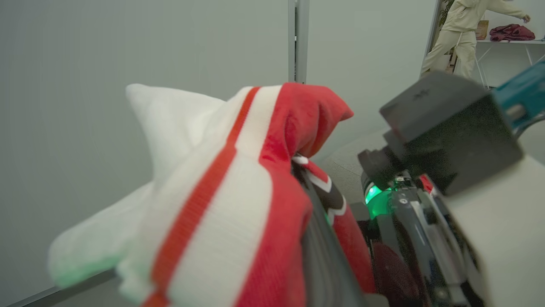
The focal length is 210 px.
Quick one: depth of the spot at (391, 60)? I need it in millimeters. Roughly 1011 millimeters from the viewpoint.
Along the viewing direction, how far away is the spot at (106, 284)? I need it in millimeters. It's about 622 millimeters away.
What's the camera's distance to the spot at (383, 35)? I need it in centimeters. That's 90.0 centimeters.
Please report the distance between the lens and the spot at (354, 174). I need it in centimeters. Roughly 54.3 centimeters.
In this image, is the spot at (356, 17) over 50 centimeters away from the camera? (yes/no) Yes
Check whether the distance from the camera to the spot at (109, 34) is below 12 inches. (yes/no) No
